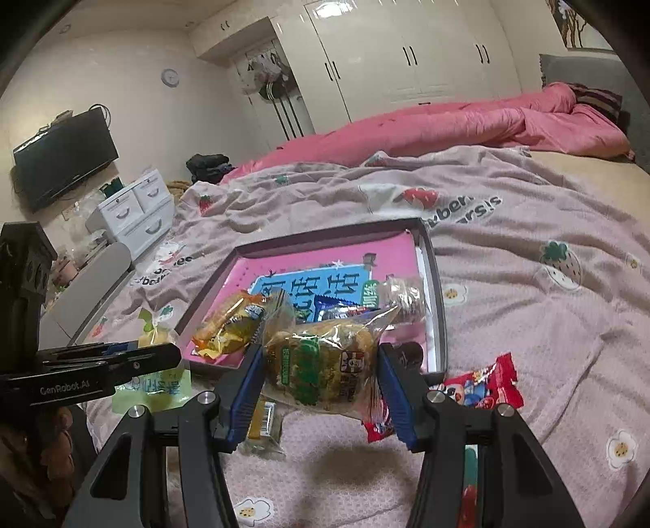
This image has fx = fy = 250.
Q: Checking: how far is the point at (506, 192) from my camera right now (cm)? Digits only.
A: 30.5
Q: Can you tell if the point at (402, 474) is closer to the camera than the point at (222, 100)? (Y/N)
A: Y.
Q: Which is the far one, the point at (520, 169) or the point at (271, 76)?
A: point at (271, 76)
